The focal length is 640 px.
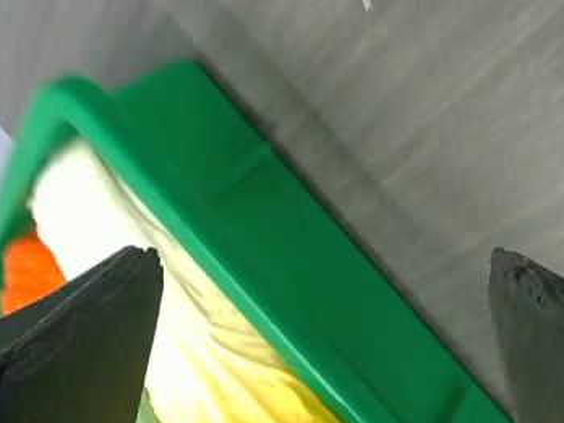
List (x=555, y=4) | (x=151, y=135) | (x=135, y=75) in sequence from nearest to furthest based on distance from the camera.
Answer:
1. (x=555, y=4)
2. (x=151, y=135)
3. (x=135, y=75)

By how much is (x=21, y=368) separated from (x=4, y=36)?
0.281 meters

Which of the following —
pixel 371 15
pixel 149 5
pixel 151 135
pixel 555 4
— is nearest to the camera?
pixel 555 4

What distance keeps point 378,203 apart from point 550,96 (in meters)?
0.081

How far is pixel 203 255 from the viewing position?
0.206 m

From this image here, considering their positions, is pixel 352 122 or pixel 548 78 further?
pixel 352 122

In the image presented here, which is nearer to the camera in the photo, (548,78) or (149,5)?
(548,78)

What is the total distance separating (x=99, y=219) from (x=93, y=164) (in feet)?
0.064

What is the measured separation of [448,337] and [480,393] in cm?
2.5

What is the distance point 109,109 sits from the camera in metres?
0.204

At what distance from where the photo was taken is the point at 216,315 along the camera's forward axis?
0.226 metres

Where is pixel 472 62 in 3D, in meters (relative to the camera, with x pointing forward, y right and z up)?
(0.181, 0.056, 0.044)

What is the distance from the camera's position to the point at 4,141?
39.0 centimetres

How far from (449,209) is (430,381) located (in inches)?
2.73

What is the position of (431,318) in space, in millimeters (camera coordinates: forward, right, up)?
(256, 61, -43)

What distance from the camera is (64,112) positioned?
0.208 metres

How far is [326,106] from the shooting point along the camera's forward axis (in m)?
0.224

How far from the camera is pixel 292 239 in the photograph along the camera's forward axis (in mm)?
234

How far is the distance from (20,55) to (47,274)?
0.114 metres

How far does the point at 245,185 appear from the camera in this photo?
23.0 cm

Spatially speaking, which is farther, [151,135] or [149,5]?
[149,5]

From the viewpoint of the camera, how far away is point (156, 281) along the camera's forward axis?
148mm

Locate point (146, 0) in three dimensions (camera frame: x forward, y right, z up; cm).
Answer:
(24.8, -5.2, 8.2)
